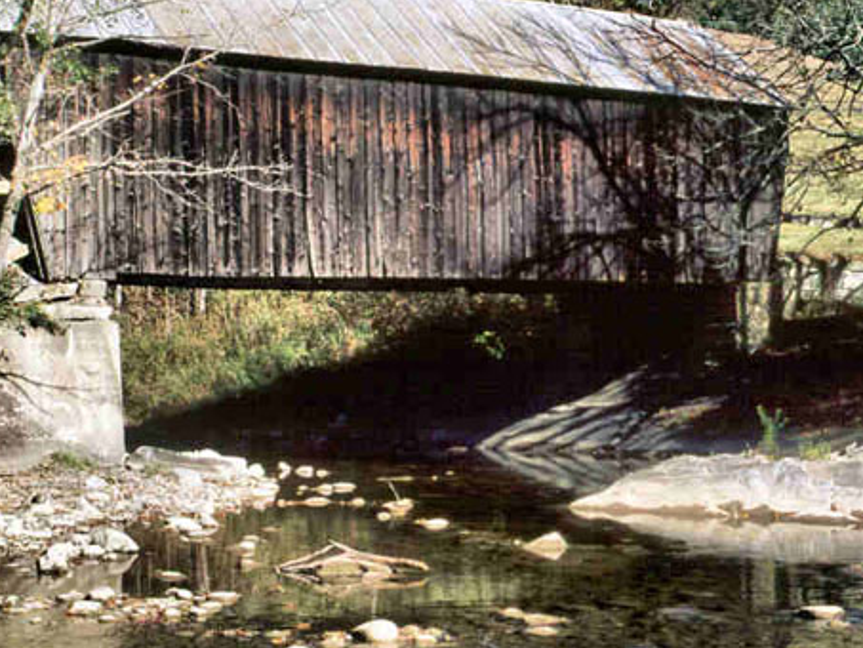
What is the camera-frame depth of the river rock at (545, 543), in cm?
1060.2
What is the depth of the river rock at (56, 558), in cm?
969.5
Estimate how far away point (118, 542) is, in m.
10.469
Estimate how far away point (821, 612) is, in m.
7.988
